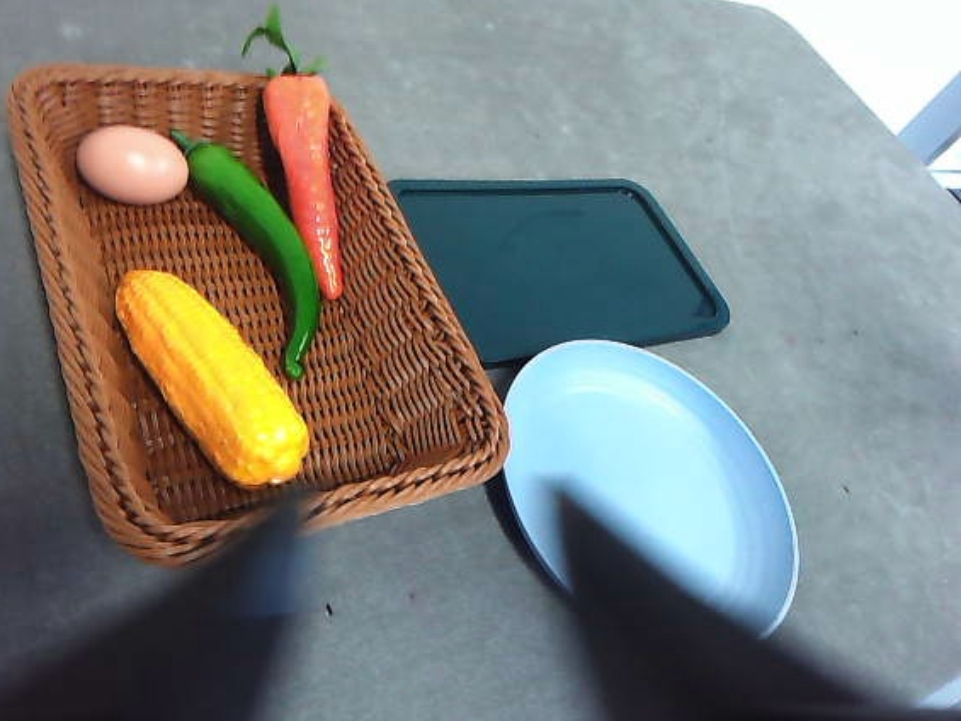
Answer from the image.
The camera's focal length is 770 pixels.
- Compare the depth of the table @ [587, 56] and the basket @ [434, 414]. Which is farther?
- the table
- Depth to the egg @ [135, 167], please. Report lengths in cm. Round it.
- 44 cm
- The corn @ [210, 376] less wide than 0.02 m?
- no
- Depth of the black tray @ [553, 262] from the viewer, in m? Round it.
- 0.59 m
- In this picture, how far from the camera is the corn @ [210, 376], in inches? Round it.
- 14 in
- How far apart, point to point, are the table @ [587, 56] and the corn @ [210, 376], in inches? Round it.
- 25 in
